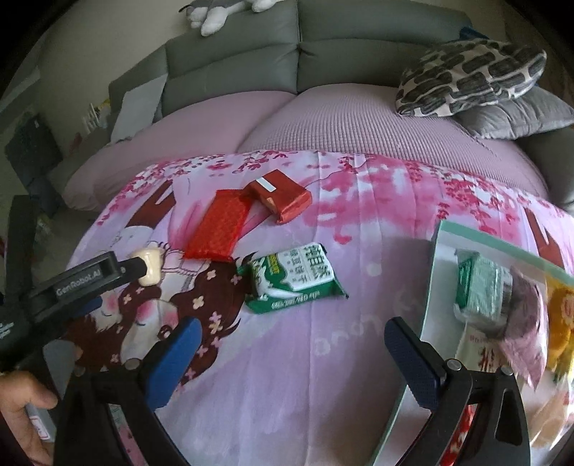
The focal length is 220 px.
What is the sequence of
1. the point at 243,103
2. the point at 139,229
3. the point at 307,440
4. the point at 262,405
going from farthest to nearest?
1. the point at 243,103
2. the point at 139,229
3. the point at 262,405
4. the point at 307,440

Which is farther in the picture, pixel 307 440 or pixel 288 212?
pixel 288 212

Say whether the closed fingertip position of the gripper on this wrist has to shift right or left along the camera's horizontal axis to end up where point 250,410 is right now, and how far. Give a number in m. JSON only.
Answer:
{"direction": "left", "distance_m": 0.032}

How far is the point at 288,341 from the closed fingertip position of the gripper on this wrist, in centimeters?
5.0

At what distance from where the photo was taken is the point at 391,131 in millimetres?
330

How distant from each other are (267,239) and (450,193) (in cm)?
24.0

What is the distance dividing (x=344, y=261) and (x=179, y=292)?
0.170 metres

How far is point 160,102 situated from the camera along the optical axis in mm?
851

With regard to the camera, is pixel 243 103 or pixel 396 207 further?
pixel 243 103

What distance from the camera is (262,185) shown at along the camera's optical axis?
24.7cm

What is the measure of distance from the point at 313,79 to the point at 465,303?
35.59 inches

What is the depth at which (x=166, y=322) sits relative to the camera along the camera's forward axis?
0.191 metres

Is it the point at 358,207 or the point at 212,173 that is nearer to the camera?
the point at 358,207

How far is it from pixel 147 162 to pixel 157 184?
0.276 meters

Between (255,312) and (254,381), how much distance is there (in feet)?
0.195

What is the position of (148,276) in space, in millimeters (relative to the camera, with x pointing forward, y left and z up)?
(208, 158, -26)

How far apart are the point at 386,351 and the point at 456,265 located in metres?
0.109

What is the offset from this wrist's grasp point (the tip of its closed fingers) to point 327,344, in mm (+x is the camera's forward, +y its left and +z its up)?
(30, -27, -34)

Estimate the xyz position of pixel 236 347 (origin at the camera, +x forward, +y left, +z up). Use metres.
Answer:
(0.168, 0.045, -0.079)

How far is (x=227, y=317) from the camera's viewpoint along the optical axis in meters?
0.186

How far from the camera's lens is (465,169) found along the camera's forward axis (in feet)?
0.847

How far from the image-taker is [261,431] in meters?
0.125

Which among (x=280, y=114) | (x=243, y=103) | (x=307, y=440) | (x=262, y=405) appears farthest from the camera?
(x=243, y=103)

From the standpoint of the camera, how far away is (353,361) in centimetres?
14.7

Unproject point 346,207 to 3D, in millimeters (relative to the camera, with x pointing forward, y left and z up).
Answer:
(239, -62, 51)

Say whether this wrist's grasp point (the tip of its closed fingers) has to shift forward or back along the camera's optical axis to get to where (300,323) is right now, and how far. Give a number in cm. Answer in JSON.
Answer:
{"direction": "forward", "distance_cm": 4.4}

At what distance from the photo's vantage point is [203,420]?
0.132 metres
